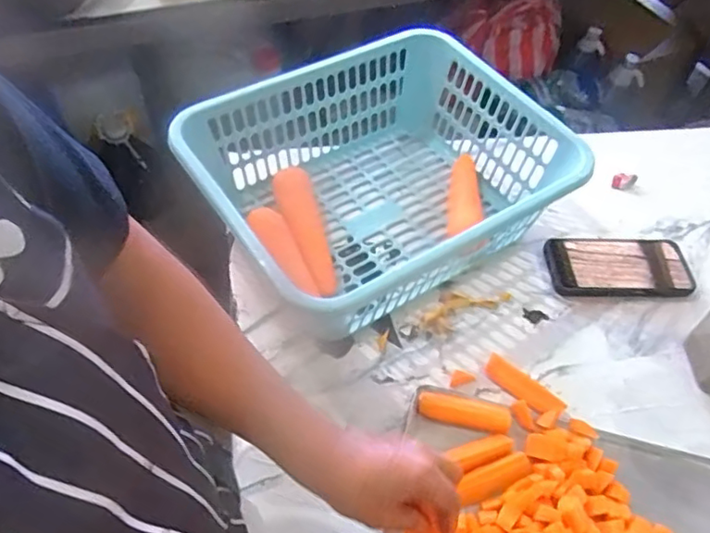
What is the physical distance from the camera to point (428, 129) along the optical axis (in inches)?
33.04

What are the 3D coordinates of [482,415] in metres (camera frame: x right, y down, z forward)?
(0.125, 0.147, 0.566)

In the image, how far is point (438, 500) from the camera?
422mm

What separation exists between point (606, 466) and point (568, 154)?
33.8cm

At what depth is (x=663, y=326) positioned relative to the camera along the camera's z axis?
2.168 feet

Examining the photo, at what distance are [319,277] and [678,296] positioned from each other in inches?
16.84

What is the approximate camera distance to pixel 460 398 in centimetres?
57.6

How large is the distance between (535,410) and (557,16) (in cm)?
150.1

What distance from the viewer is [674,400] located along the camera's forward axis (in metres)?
0.605

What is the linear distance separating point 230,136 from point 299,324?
9.35 inches

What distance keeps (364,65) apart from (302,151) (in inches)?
5.33

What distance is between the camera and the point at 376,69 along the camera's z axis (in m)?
0.773

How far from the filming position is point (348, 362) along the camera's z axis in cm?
61.6

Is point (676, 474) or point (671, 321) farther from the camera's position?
point (671, 321)

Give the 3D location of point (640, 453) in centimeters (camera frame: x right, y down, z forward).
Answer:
(28.1, 18.5, 56.6)

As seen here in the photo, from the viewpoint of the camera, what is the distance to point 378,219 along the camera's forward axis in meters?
0.743

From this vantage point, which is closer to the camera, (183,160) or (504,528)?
(504,528)

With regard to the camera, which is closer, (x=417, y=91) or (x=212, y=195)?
(x=212, y=195)

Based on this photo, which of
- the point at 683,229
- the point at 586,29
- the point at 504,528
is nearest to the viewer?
the point at 504,528

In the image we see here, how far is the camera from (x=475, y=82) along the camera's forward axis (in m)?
0.753

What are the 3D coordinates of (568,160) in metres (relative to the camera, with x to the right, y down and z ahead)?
(0.243, -0.120, 0.664)

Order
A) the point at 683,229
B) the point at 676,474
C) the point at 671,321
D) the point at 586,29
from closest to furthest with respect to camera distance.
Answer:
the point at 676,474 → the point at 671,321 → the point at 683,229 → the point at 586,29

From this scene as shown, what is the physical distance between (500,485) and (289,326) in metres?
0.270
